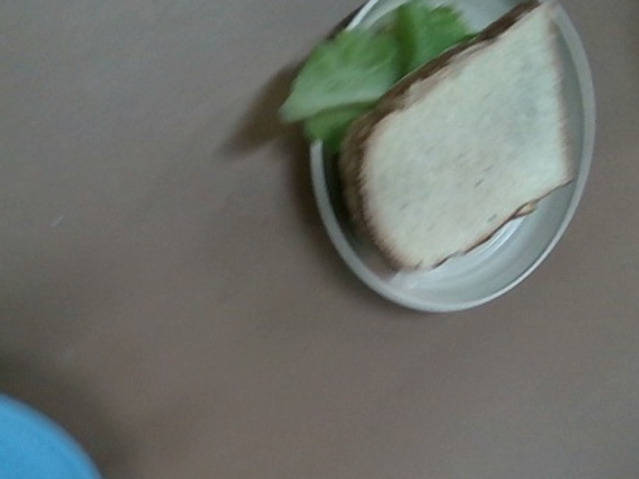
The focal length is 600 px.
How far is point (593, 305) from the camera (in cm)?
45.4
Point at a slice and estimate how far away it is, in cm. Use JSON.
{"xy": [457, 154], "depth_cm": 32.1}
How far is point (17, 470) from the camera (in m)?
0.308
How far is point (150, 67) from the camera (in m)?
0.305
